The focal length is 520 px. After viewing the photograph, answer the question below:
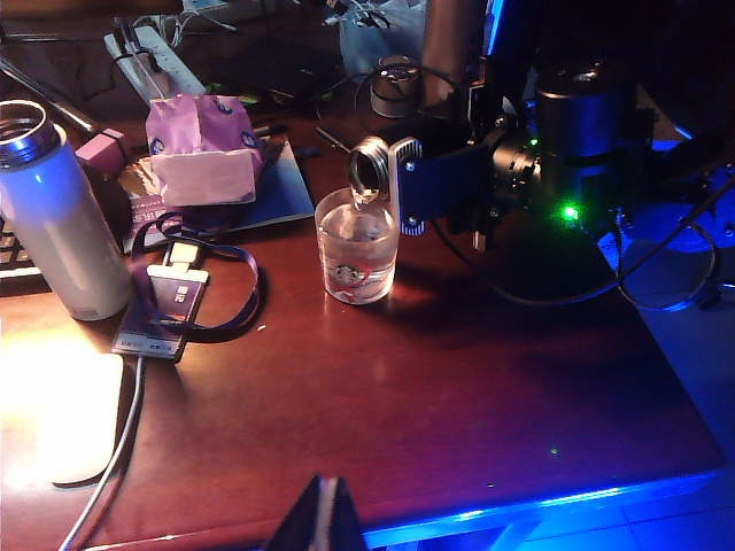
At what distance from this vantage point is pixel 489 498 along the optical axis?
0.403m

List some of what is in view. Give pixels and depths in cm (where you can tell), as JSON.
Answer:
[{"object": "black thermos", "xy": [370, 169], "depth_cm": 43.4}, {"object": "lanyard badge", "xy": [172, 301], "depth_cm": 50.8}, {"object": "pink tissue pack", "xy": [201, 149], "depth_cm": 53.1}, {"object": "glass cup", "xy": [357, 247]}, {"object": "table", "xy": [459, 402], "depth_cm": 45.4}]

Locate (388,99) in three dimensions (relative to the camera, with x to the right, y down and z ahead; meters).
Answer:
(0.016, -0.242, 0.710)

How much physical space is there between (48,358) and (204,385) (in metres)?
0.144

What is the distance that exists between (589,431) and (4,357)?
0.514 meters

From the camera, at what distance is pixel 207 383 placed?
0.455m

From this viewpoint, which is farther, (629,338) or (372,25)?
(372,25)

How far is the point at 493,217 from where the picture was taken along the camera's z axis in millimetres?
460

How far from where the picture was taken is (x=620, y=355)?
19.43 inches

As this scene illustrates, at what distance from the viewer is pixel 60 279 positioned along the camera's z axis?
45.1 centimetres

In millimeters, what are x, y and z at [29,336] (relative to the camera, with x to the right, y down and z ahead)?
(-318, 55, 479)

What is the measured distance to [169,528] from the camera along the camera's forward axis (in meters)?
0.379

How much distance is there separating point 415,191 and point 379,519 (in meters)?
0.251

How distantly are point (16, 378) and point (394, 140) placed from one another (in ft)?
1.249

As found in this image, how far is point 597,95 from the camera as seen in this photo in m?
0.328

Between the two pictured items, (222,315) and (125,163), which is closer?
(222,315)

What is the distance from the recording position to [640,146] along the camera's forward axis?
35.1 centimetres

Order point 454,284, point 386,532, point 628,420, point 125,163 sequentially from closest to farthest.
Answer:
point 386,532, point 628,420, point 454,284, point 125,163
